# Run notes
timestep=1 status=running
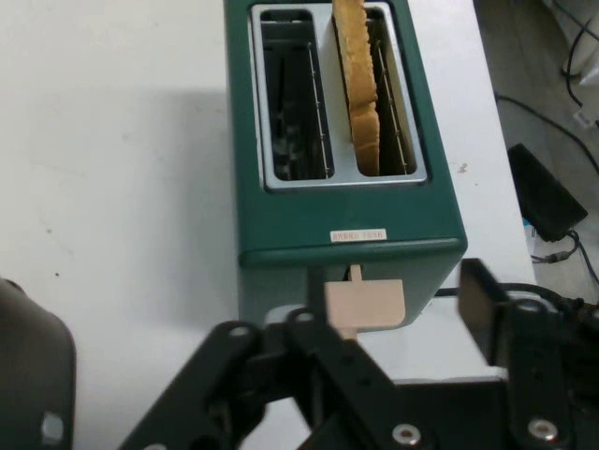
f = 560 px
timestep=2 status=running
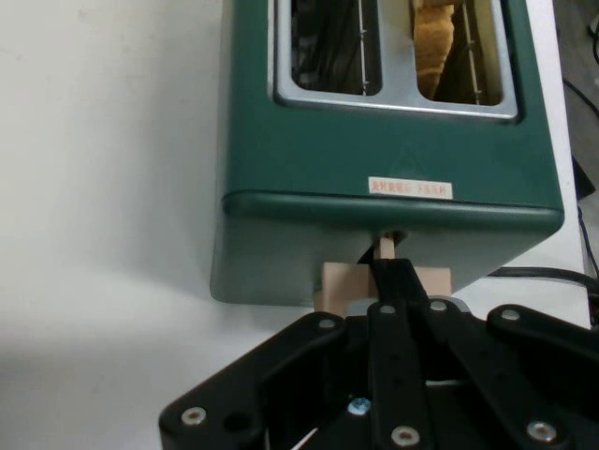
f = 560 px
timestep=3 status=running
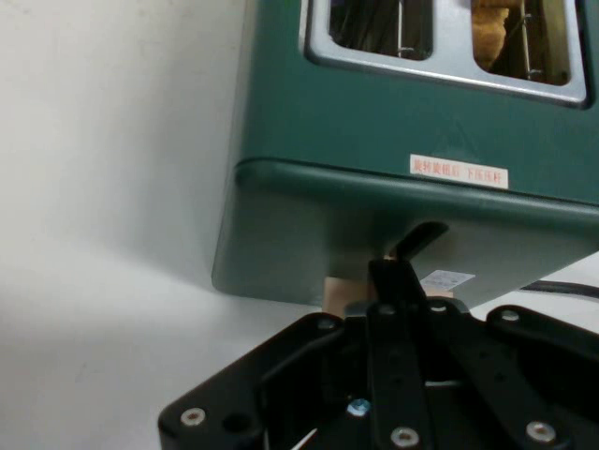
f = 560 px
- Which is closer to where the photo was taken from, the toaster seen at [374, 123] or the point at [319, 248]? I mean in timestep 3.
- the toaster seen at [374, 123]
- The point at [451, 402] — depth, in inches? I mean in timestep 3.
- approximately 4.6 inches
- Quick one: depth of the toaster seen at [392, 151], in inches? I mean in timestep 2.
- approximately 7.6 inches
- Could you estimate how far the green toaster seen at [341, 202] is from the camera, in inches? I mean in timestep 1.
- approximately 11.9 inches
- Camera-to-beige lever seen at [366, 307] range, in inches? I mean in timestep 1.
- approximately 11.5 inches
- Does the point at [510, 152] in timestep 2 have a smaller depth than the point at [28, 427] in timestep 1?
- yes
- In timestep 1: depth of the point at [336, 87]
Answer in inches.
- approximately 13.5 inches
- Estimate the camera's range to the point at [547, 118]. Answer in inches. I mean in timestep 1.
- approximately 51.2 inches
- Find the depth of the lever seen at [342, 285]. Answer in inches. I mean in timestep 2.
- approximately 8.0 inches
